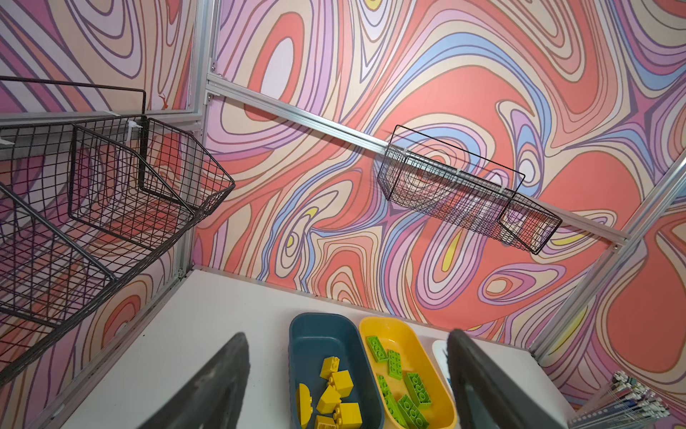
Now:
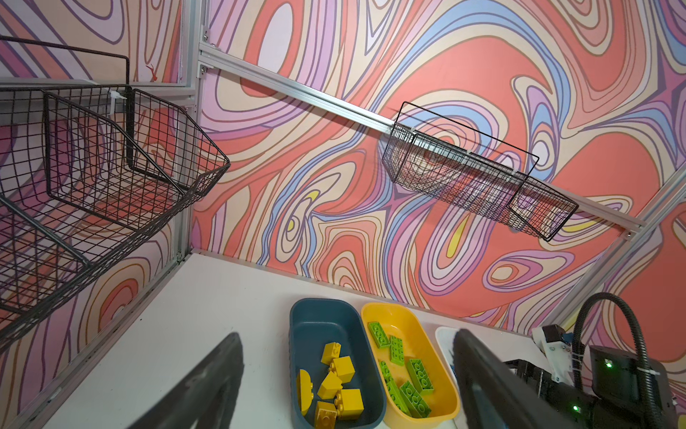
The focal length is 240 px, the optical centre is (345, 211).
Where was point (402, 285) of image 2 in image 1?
[399, 299]
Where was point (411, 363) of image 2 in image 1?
[409, 377]
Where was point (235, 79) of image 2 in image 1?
[239, 105]
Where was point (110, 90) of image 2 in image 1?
[128, 120]
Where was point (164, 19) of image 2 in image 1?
[176, 53]
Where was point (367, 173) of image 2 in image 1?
[363, 191]
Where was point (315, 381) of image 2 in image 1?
[314, 395]
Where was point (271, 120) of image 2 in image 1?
[272, 142]
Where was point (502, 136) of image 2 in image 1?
[489, 156]
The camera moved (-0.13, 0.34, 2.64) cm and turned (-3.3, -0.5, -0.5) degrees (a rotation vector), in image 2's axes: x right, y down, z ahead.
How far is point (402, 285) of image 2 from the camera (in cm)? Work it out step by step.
Same point in image 1: (399, 299)
Lens distortion: small
Corrected for the turn = (399, 299) rotated by (3.3, 0.5, 0.5) degrees = (399, 284)
Disparity in x = 399 − 402 = -3 px, too small to triangulate
Depth ≈ 76.7 cm
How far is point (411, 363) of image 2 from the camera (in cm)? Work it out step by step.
Same point in image 1: (409, 377)
Lens distortion: small, but non-square pixels can throw off triangulation
Depth ≈ 54.9 cm
